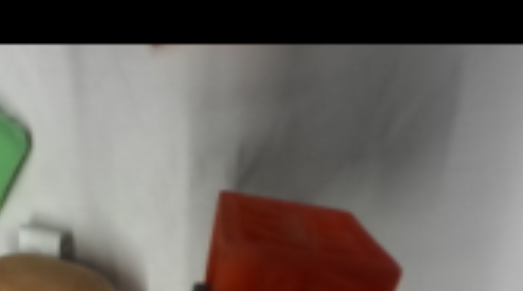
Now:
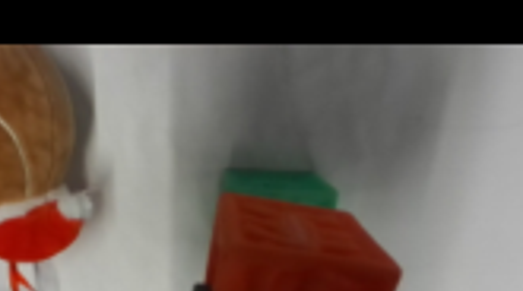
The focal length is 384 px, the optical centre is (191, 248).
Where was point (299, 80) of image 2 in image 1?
out of view
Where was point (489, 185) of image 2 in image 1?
out of view
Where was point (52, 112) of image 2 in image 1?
out of view
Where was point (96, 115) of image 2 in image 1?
out of view
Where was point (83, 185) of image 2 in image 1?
out of view
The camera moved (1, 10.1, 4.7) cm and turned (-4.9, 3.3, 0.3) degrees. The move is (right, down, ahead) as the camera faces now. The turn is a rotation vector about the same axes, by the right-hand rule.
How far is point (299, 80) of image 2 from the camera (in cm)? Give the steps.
In image 1: out of view, so can't triangulate
Estimated depth ≈ 20.9 cm
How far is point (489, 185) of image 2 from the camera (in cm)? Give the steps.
In image 1: out of view, so can't triangulate
Estimated depth ≈ 21.9 cm
